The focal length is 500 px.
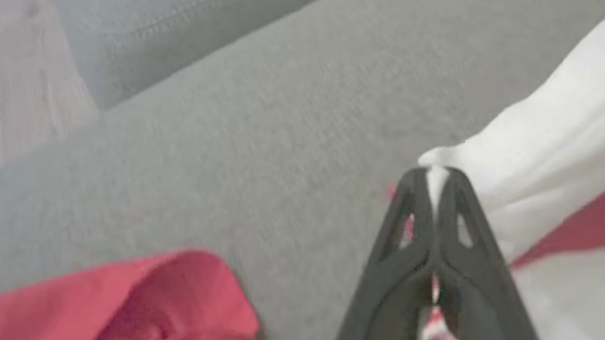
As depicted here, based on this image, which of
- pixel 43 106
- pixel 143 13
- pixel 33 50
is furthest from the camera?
pixel 33 50

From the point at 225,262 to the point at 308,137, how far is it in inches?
2.74

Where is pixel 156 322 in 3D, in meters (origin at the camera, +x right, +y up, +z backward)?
(-0.052, -0.056, -0.207)

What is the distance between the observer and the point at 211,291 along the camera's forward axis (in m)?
0.213

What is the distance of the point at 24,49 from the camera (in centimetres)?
123.1

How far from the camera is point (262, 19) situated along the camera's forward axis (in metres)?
0.473

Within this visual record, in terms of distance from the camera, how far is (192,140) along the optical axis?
0.289m

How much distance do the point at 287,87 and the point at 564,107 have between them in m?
0.192

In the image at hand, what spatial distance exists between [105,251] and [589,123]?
8.71 inches

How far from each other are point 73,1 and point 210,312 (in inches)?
16.93

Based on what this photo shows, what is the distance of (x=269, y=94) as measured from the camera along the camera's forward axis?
288mm

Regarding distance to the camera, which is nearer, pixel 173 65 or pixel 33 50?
pixel 173 65

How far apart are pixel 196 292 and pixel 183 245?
0.110ft

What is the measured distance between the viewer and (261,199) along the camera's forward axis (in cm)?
23.9

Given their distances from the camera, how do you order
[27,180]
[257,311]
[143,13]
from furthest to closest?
[143,13] > [27,180] > [257,311]

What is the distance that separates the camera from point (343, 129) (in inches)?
9.71

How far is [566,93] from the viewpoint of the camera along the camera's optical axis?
0.114 m

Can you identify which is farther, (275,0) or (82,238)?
(275,0)

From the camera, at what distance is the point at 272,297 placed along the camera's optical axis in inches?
8.12

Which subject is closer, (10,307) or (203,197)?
(10,307)

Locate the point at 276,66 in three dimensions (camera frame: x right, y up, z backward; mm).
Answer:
(-14, 61, -306)

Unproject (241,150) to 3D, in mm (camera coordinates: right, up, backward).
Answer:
(-29, 10, -266)

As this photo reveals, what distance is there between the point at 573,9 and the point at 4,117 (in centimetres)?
108.9
